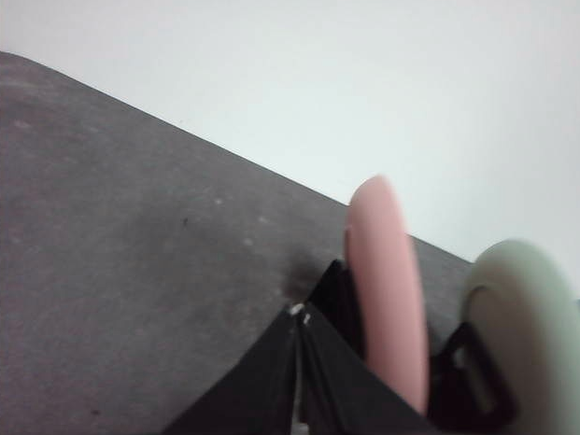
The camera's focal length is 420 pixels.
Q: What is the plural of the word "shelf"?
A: The plural of "shelf" is "shelves".
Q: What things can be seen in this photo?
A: pink object, pale green object, black parts
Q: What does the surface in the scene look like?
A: flat, dark grey, slightly speckled
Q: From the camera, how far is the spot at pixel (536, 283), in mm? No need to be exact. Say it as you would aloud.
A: Three hundred twenty-eight millimetres.
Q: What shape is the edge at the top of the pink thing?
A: It is rounded.
